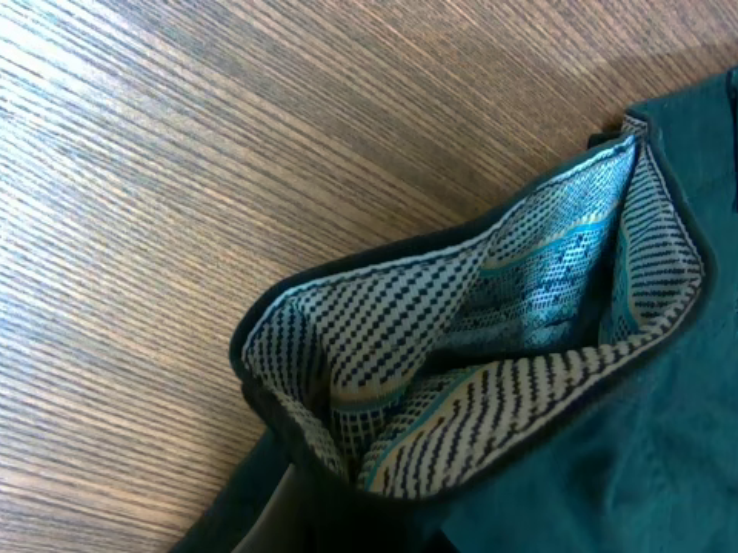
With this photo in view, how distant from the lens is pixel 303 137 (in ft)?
0.454

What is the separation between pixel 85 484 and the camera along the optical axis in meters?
0.149

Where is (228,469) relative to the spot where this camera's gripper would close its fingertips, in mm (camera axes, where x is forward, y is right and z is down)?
(69, -43, 30)

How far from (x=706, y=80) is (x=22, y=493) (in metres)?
0.262

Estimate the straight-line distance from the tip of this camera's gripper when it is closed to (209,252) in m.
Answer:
0.073

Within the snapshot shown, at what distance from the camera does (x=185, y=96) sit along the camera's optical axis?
0.125m

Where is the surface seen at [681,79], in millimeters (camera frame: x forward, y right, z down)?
(176, 109, -69)

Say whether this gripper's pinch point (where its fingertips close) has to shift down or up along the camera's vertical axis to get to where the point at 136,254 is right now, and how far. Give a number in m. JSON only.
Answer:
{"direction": "up", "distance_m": 0.040}

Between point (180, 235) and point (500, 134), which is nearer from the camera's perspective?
point (180, 235)

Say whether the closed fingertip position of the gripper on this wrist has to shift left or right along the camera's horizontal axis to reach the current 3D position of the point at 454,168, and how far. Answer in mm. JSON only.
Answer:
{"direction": "right", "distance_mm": 31}

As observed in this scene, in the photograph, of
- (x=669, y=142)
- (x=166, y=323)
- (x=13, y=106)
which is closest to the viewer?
(x=13, y=106)

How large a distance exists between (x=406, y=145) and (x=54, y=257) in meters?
0.102

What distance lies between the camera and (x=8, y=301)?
0.126m

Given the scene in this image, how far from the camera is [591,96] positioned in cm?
16.6

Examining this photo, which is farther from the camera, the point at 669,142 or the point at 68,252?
the point at 669,142

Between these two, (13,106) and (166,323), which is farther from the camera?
(166,323)

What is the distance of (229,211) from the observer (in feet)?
0.453

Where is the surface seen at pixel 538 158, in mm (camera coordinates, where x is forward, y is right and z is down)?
(167, 56, -39)

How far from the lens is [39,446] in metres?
0.140

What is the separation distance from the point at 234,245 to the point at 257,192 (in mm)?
16

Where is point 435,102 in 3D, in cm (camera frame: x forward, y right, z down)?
(14.8, 2.0, -5.2)

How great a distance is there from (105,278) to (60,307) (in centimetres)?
1.4

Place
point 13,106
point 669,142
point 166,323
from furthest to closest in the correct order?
point 669,142 → point 166,323 → point 13,106

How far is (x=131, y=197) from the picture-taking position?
128mm

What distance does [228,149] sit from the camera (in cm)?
13.3

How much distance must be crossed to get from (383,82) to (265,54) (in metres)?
0.034

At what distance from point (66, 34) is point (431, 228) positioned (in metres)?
0.110
